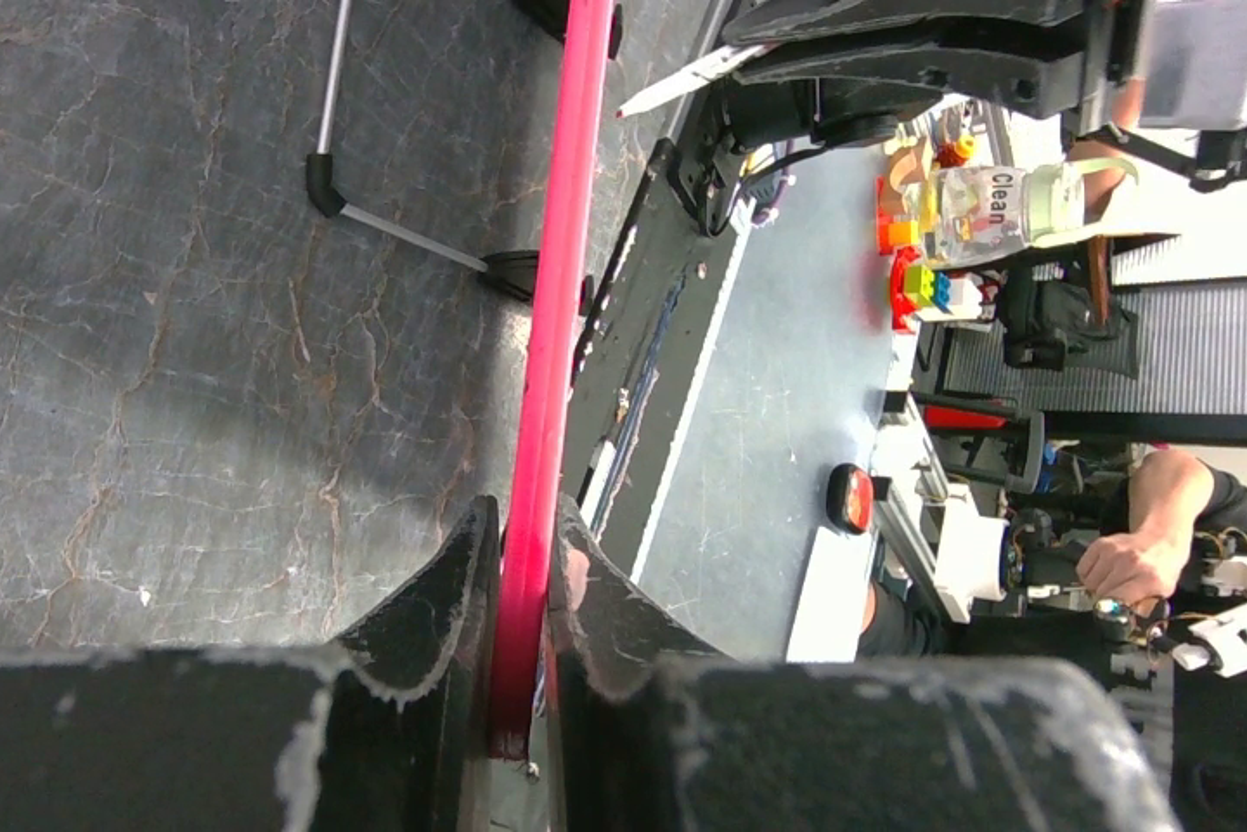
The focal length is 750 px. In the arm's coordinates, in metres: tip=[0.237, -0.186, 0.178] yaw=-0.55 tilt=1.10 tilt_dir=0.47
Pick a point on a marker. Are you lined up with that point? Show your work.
Marker: at (712, 65)
Spot straight below the gripper: (177, 464)
Offset right in the picture ≈ 0.170 m
Offset up in the picture ≈ 0.159 m
Picture right, in the arm's axes = (cos(yaw), sin(yaw)) = (cos(-0.55), sin(-0.55)) = (0.853, -0.523)
Picture up, in the arm's axes = (-sin(yaw), cos(yaw)) = (0.523, 0.853)
Move = offset right × picture right + offset up × picture up = 0.170 × (0.853, -0.523) + 0.159 × (0.523, 0.853) = (0.228, 0.047) m
New position = tip + move = (0.237, -0.186) + (0.228, 0.047) = (0.465, -0.139) m
Distance to move = √(0.228² + 0.047²) = 0.233 m
Lined up (within 0.02 m)? 0.233 ≥ 0.02, so no
